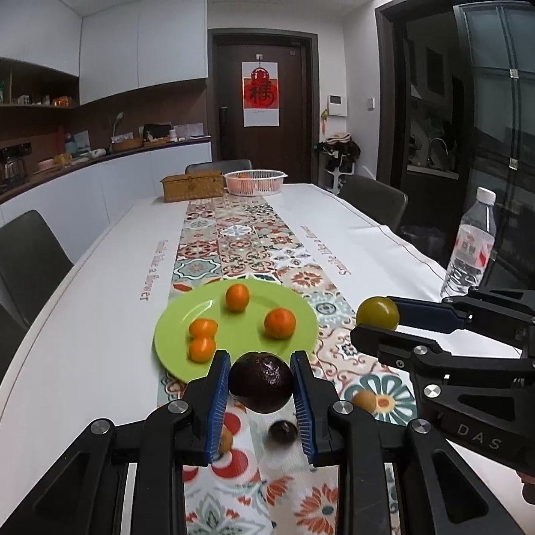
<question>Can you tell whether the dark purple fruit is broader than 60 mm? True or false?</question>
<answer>False.</answer>
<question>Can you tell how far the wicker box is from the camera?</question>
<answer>986 mm.</answer>
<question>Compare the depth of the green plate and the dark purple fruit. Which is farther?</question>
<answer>The green plate.</answer>
